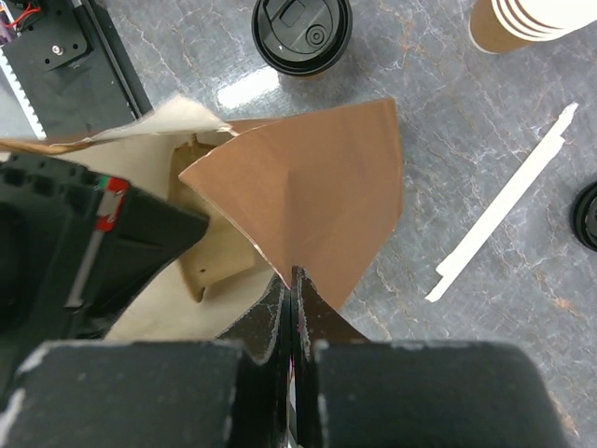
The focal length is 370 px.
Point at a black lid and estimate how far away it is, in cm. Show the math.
Pixel: (301, 36)
Opposite edges: (254, 37), (349, 37)
Apparent size = 349 − 254 = 95 px
Actual size ≈ 8.5 cm
Depth = focal length × actual size ÷ apparent size = 370 × 8.5 ÷ 95 = 33.1 cm
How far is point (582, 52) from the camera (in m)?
0.39
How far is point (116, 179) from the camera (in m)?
0.13
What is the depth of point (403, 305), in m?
0.46
